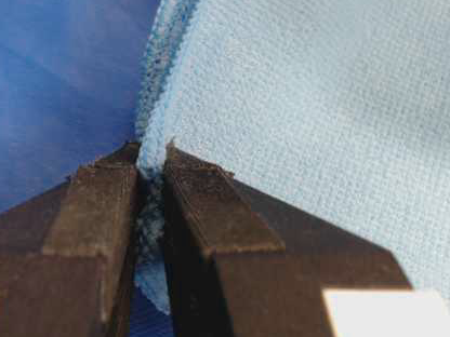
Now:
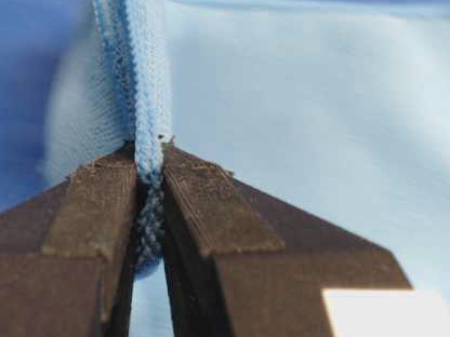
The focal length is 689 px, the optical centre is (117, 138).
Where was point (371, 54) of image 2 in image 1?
out of view
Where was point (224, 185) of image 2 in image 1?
on the gripper
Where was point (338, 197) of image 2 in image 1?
out of view
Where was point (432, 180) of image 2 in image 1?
out of view
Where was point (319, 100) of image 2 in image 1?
out of view
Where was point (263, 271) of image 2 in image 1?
on the gripper
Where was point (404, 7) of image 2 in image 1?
out of view
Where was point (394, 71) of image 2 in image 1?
out of view
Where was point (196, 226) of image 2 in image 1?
on the gripper
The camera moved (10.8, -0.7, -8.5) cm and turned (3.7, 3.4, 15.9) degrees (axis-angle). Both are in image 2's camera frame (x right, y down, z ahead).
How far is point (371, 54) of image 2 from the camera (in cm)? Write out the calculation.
Match in image 1: out of view, so can't triangulate
Depth by eye ≈ 26.3 cm
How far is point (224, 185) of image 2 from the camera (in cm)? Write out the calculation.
Match in image 1: it moves with the camera, so can't triangulate
Depth by eye ≈ 11.7 cm
